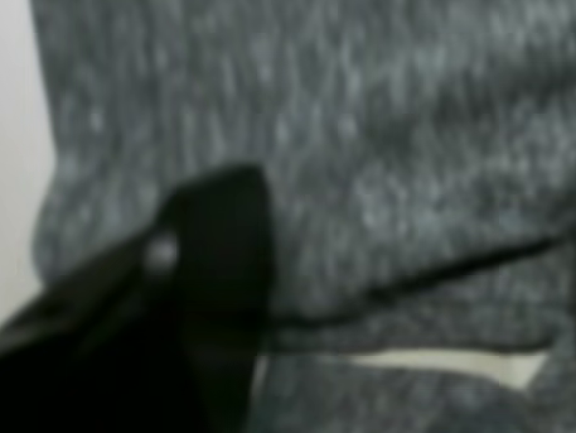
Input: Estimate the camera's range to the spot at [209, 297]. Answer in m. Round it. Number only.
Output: 0.09
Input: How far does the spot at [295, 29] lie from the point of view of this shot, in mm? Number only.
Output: 114
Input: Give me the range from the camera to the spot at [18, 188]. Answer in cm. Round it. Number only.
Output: 14
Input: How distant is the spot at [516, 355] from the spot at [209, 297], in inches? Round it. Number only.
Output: 2
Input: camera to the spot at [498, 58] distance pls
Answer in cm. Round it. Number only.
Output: 10
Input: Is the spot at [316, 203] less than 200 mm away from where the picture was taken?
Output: Yes.
